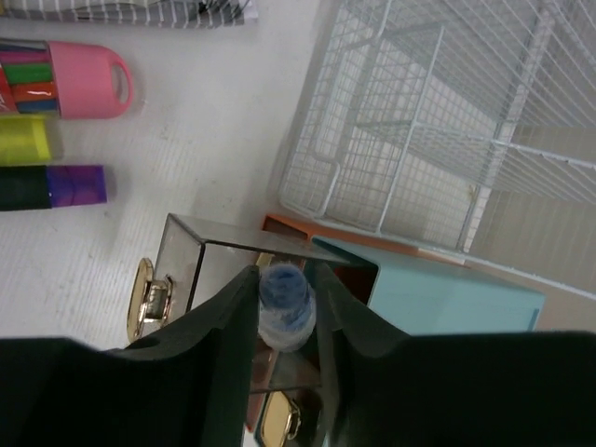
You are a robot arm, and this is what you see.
The camera's distance to the spot at pixel 454,100 comes out to 43.4 centimeters.
Along the viewing axis, the spot at pixel 24,34 lies beyond the blue-capped pen seen at 285,296 by 7.9 centimeters.
In this photo, of the spot at pixel 394,162 and the spot at pixel 382,258, the one closer to the camera is the spot at pixel 382,258.
In this image, the depth of the spot at pixel 85,225 is roughly 25.4 centimeters.
The distance from the camera to the spot at pixel 77,42 is 22.7 centimeters.
The depth at the spot at pixel 299,73 is 31.6 centimeters.
